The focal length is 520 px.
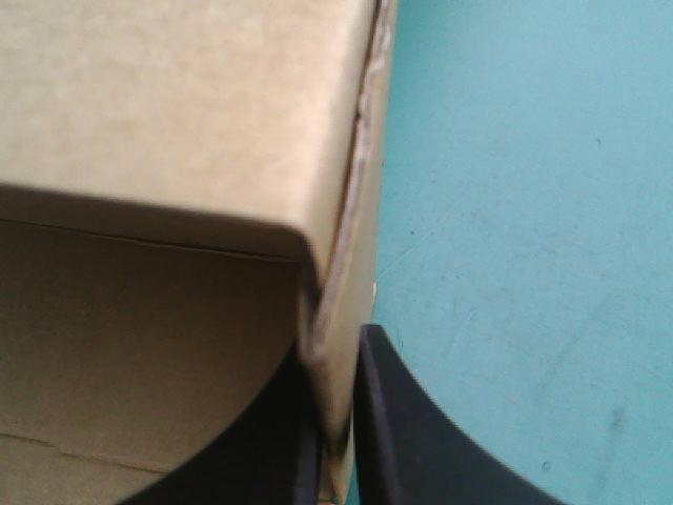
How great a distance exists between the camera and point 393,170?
0.27m

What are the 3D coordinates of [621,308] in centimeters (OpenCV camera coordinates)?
(12.9, 3.6, 23.7)

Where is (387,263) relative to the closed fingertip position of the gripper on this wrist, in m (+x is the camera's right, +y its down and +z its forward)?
(0.024, -0.015, 0.128)

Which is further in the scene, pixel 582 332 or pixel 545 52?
pixel 545 52

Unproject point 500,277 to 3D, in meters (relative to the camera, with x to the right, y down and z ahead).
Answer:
(0.077, 0.023, 0.245)

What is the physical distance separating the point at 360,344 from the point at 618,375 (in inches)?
6.64

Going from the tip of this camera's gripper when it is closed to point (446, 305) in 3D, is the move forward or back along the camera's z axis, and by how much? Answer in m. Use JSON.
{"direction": "forward", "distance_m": 0.118}

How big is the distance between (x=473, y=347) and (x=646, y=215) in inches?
4.39

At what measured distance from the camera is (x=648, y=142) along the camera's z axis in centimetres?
27.5

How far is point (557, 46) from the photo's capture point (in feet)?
1.00

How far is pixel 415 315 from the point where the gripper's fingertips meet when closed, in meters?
0.12

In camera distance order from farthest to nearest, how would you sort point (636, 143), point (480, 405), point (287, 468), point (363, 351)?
point (636, 143) > point (480, 405) > point (363, 351) > point (287, 468)

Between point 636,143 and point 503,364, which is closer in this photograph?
point 503,364

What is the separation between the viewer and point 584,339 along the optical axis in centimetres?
23.2

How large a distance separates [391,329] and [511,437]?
6.5cm

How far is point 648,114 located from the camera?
0.28m

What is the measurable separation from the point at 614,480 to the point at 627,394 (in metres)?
0.04

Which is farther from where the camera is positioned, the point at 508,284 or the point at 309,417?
the point at 508,284

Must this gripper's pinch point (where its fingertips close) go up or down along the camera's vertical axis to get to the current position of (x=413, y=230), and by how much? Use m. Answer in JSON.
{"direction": "up", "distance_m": 0.031}

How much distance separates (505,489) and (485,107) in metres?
0.25

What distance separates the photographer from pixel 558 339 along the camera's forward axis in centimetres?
23.2

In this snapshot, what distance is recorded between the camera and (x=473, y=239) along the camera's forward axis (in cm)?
25.4

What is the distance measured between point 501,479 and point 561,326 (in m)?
0.19

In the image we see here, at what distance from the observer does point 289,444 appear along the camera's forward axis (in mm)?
73

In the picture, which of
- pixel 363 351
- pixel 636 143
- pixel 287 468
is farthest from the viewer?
pixel 636 143

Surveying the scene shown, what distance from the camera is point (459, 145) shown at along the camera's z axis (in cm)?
27.9

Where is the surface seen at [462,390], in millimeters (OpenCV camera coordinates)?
(54, 70, 223)
